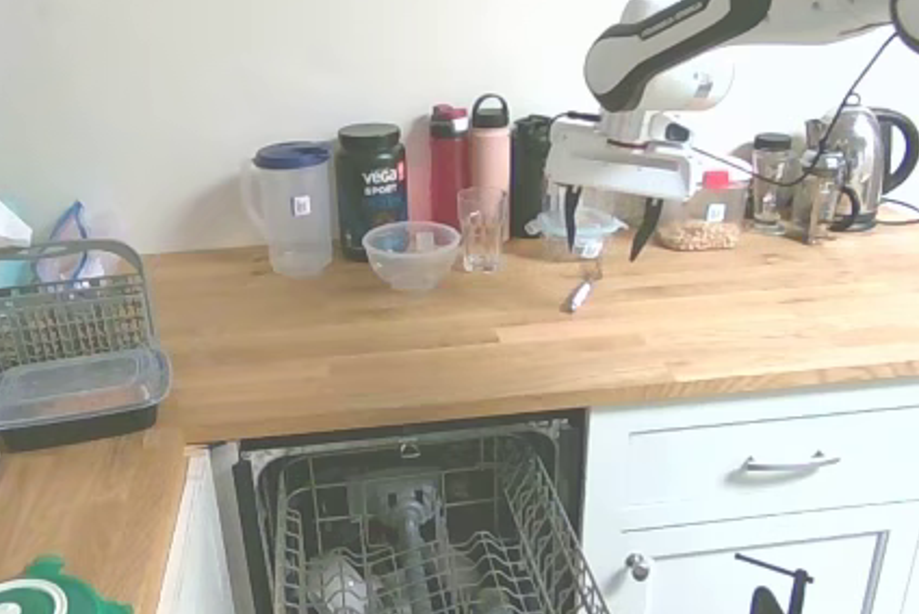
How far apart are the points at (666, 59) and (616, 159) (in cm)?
24.8
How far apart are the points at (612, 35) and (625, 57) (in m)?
0.037
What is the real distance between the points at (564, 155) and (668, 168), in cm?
13.6
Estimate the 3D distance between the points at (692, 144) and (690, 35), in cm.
25.5
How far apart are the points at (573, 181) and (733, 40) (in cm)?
33.8
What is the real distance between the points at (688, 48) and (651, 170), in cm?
27.5
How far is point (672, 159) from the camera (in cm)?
113.7
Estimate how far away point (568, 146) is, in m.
1.155
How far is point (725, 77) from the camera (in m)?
0.999
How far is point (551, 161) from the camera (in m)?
1.167
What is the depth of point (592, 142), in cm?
114.6
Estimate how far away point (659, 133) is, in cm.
110.8
